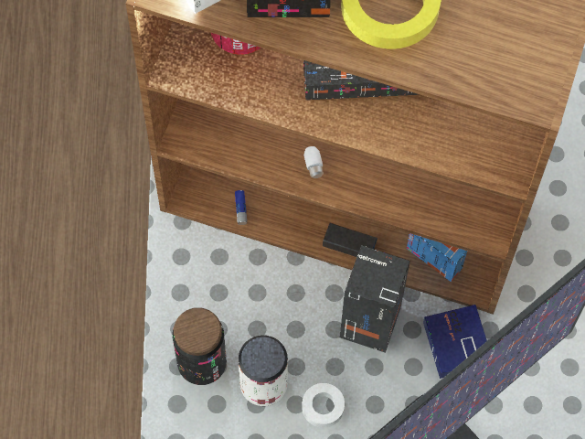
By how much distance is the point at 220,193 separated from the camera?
245.4 cm

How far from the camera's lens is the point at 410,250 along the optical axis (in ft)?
7.92

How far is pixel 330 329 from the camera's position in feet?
7.82

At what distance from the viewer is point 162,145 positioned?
2.27 meters

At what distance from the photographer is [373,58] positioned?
1.87 meters

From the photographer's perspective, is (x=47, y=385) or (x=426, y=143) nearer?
(x=426, y=143)

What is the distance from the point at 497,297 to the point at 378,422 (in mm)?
240

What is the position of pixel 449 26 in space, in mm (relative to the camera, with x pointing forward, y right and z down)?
(1889, 177, -217)

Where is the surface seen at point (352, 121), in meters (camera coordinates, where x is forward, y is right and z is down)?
(2.062, 0.074, -0.121)

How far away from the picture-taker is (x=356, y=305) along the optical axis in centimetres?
223.5

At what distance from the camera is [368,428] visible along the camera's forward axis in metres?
2.33

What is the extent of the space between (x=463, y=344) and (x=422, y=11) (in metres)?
0.64

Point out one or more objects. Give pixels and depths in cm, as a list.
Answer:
- can (263,370): 223.2 cm
- box (438,255): 235.8 cm

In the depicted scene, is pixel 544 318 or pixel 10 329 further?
pixel 10 329

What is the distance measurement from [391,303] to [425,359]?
201 millimetres

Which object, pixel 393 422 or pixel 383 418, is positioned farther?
pixel 383 418

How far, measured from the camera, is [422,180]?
2248 mm

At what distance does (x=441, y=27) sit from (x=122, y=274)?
64.99 inches
